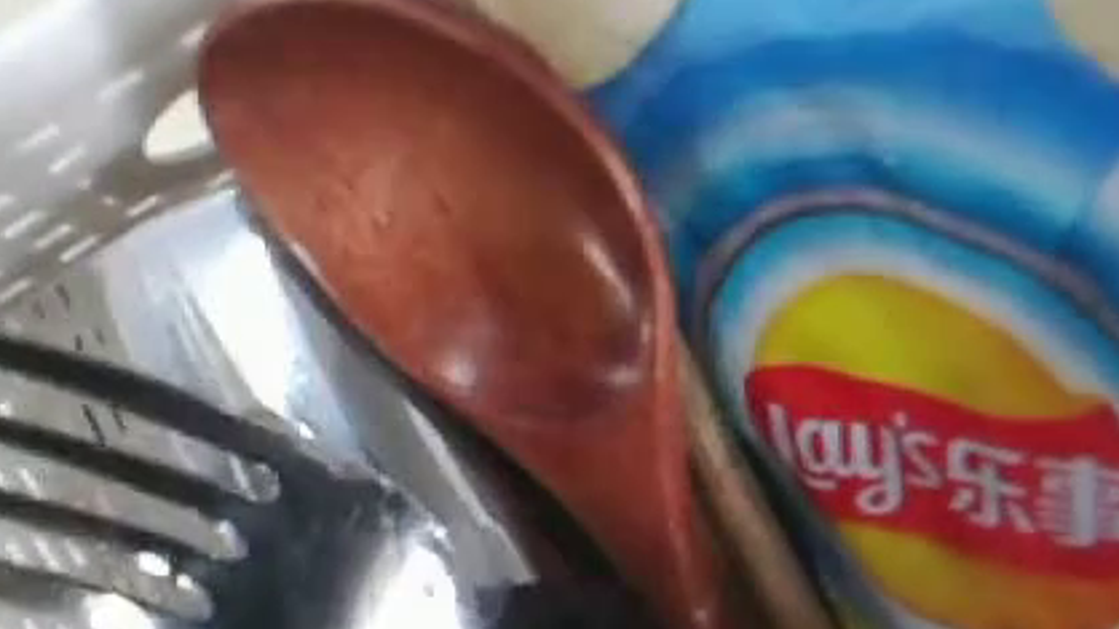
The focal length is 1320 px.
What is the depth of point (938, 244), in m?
0.105
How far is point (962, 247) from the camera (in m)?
0.104
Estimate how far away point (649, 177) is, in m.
0.124
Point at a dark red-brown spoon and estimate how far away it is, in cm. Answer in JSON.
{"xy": [461, 218], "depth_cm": 11.6}
